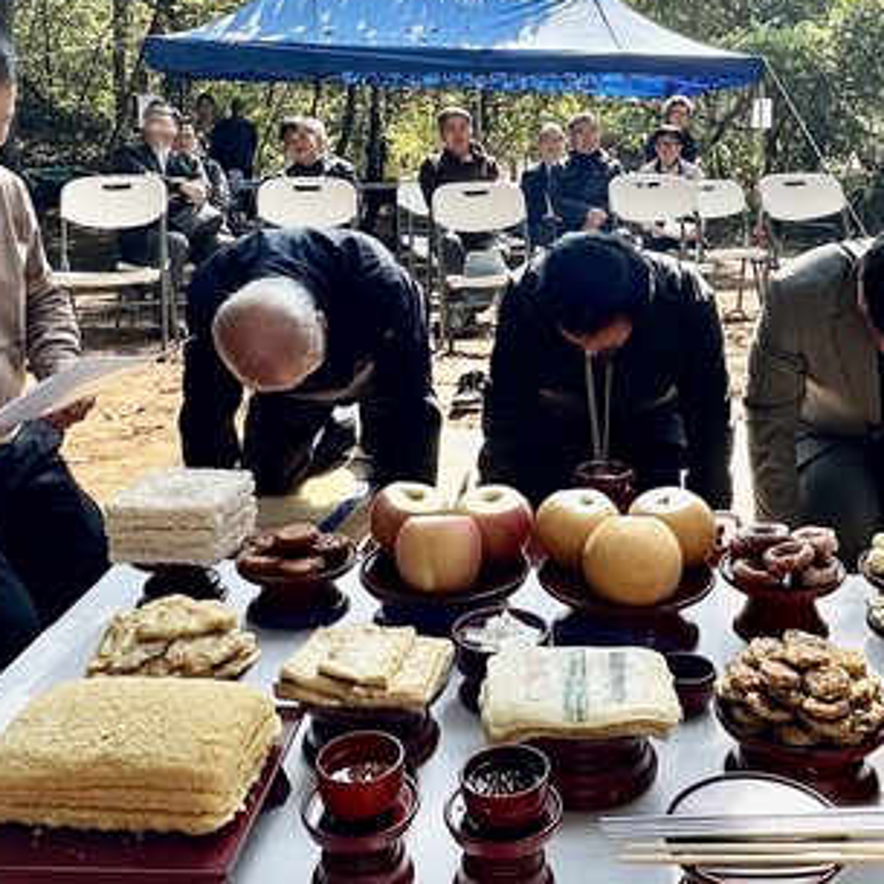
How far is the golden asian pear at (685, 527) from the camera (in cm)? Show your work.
Endpoints: (640, 494), (710, 557)
Real size: about 13.7 cm
Apparent size = sqrt((710 - 640)^2 + (557 - 494)^2) = 94 px
Focal length: about 1090 px
Depth = focal length * real size / apparent size = 1090 * 13.7 / 94 = 158.9 cm
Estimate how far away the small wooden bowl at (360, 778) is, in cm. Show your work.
Endpoints: (360, 730), (360, 825)
Real size: about 8.8 cm
Apparent size = 825 - 730 = 95 px
Depth = focal length * real size / apparent size = 1090 * 8.8 / 95 = 101.0 cm
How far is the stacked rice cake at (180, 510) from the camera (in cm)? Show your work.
Endpoints: (104, 513), (257, 515)
Real size: about 24.0 cm
Apparent size = sqrt((257 - 104)^2 + (515 - 513)^2) = 153 px
Depth = focal length * real size / apparent size = 1090 * 24.0 / 153 = 171.0 cm
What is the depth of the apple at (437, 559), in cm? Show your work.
Endpoints: (393, 554), (482, 554)
Real size: about 12.7 cm
Apparent size = 482 - 393 = 89 px
Depth = focal length * real size / apparent size = 1090 * 12.7 / 89 = 155.5 cm
